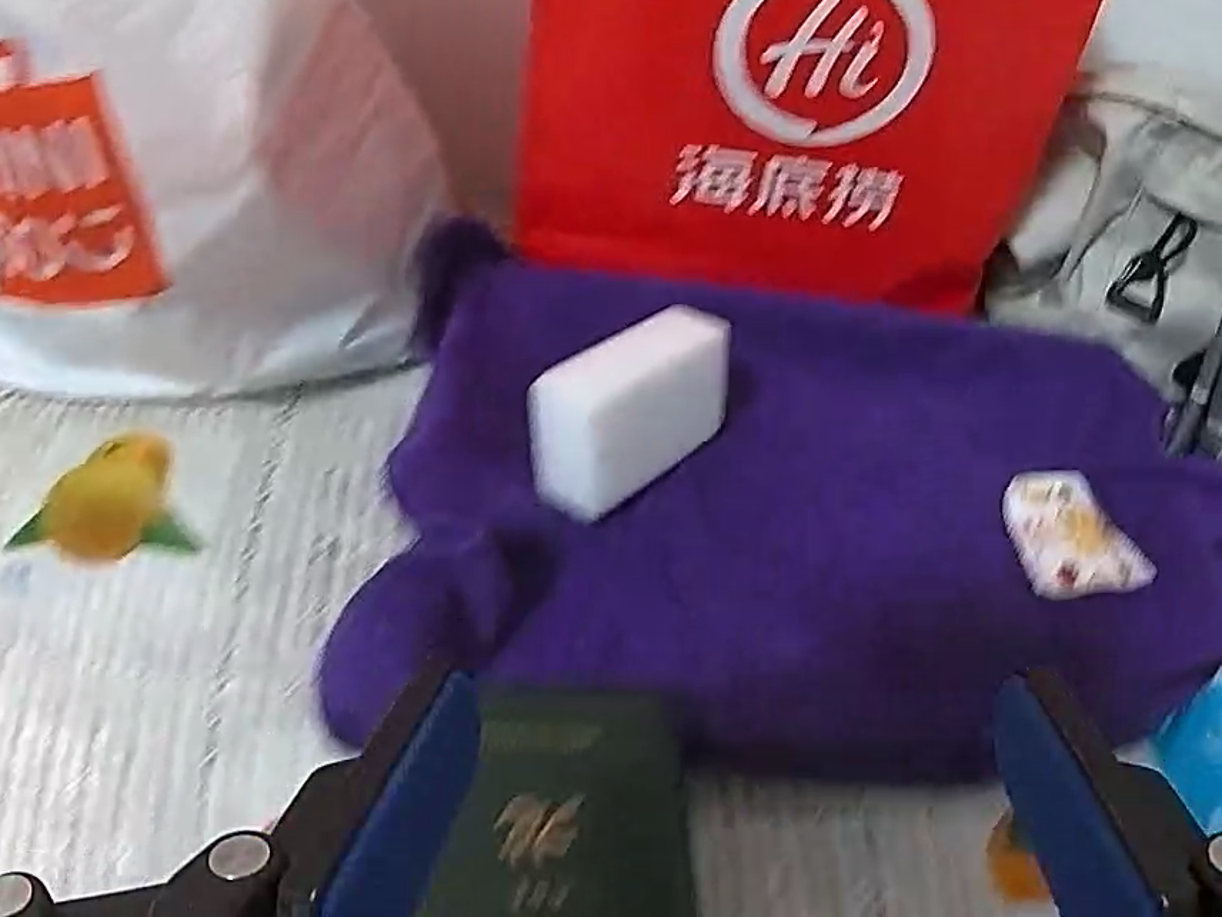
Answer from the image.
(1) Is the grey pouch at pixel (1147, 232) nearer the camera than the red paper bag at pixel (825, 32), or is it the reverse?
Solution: Between the grey pouch at pixel (1147, 232) and the red paper bag at pixel (825, 32), the one closer to the camera is the red paper bag.
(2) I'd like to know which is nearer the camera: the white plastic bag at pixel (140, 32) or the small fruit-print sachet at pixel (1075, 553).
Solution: The nearer to the camera, of the white plastic bag at pixel (140, 32) and the small fruit-print sachet at pixel (1075, 553), is the white plastic bag.
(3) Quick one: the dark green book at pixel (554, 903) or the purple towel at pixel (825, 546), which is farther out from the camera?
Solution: Of the two, the purple towel at pixel (825, 546) and the dark green book at pixel (554, 903), the farther is the purple towel.
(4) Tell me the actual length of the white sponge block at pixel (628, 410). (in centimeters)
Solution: The span of the white sponge block at pixel (628, 410) along its longest direction is 9.2 centimetres.
